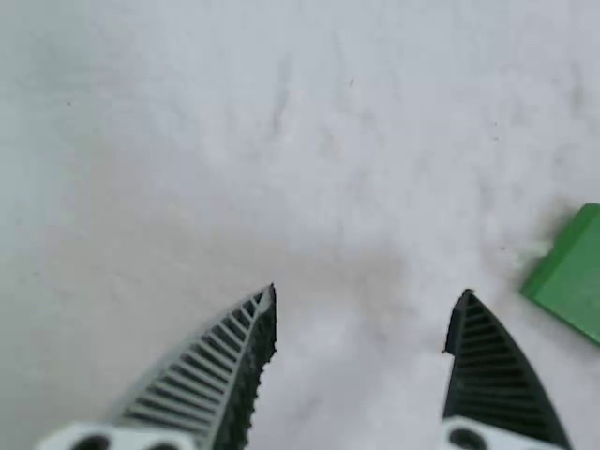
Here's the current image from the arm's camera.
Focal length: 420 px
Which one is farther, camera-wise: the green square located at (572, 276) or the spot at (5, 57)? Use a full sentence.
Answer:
Out of the green square located at (572, 276) and the spot at (5, 57), the one further from the camera is the spot at (5, 57).
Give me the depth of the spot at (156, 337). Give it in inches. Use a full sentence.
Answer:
The distance between the lens and the spot at (156, 337) is 6.0in.
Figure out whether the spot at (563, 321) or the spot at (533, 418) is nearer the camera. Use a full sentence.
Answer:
In the depth comparison of the spot at (533, 418) and the spot at (563, 321), the closer one is the spot at (533, 418).
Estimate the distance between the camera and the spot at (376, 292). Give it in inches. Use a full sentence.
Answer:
The camera is separated from the spot at (376, 292) by 5.6in.
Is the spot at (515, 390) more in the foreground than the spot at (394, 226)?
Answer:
yes
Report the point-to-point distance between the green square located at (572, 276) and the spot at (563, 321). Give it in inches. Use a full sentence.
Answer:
The 3D distance between the green square located at (572, 276) and the spot at (563, 321) comes to 0.6in.
